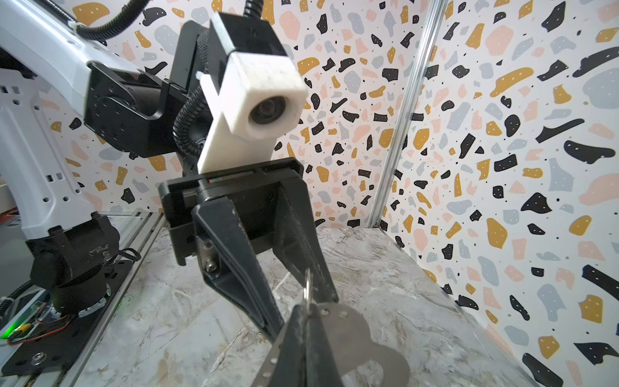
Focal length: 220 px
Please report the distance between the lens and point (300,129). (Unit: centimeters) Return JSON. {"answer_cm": 69.0}
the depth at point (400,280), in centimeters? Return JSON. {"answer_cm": 58.0}
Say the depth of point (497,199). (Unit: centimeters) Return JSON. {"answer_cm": 50.0}
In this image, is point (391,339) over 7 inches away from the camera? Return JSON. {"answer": true}
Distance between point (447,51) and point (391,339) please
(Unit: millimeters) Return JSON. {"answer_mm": 710}
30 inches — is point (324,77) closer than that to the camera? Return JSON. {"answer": true}
